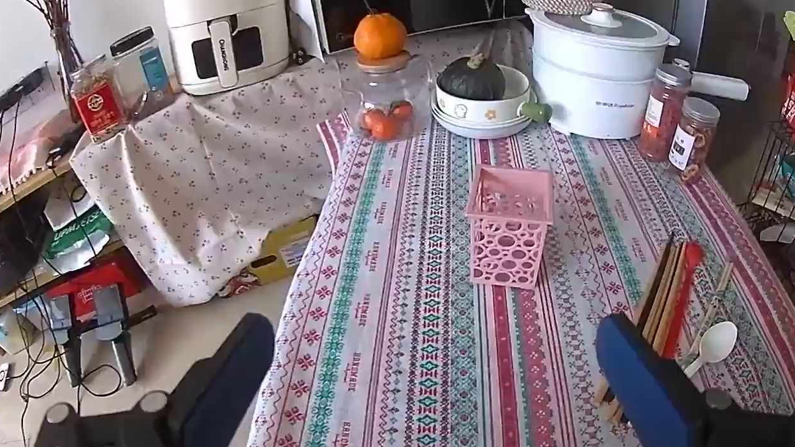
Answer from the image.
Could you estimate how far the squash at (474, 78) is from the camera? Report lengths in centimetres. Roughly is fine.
around 56 centimetres

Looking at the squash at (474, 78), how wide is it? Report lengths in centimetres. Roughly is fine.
around 10 centimetres

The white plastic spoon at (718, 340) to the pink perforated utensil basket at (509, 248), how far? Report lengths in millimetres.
around 241 millimetres

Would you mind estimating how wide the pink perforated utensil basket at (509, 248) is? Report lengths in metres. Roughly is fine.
around 0.07 metres

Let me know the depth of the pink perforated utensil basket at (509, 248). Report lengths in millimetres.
around 359 millimetres

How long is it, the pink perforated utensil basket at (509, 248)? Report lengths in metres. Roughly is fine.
around 0.12 metres

